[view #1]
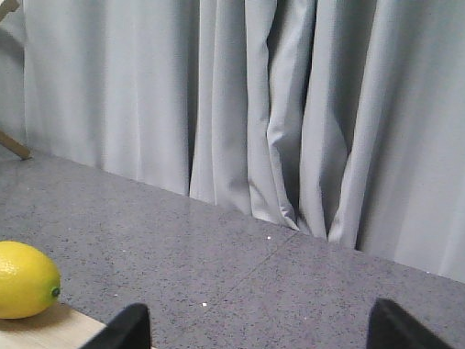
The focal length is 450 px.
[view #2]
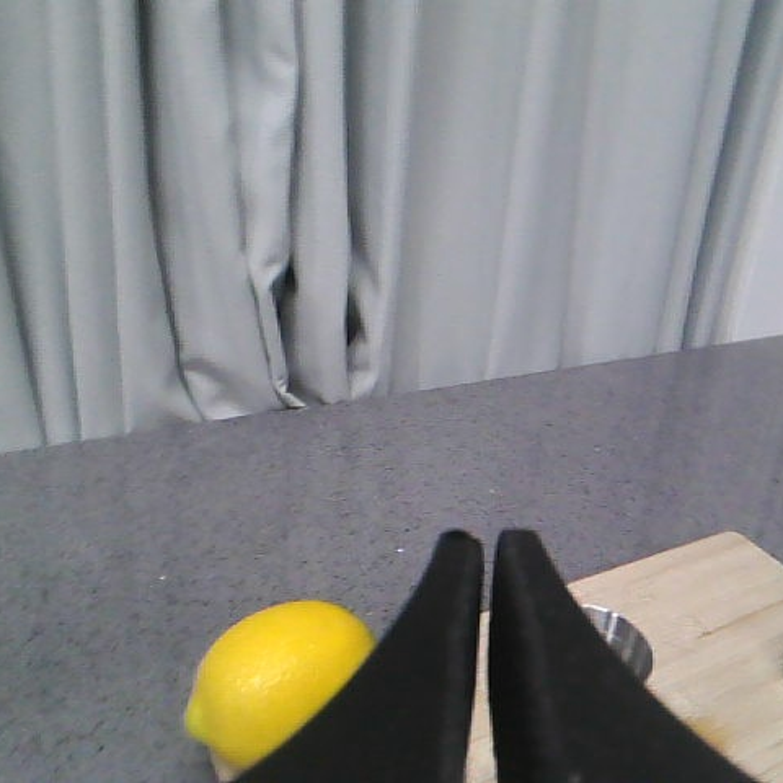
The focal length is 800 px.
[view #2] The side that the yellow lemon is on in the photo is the left.
